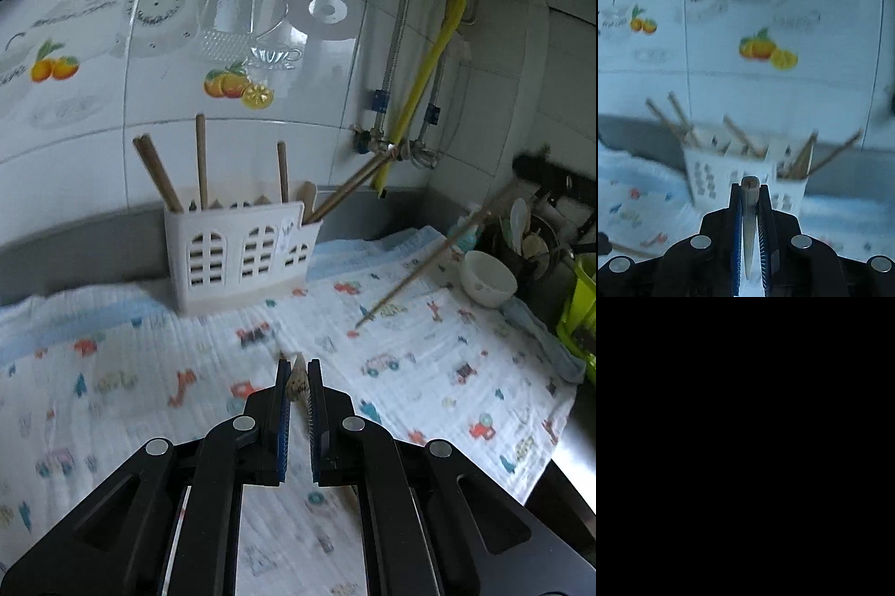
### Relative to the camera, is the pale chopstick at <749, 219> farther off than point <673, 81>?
No

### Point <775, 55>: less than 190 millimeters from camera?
No

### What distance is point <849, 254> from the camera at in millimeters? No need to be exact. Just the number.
369

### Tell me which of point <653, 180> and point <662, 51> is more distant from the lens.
point <653, 180>

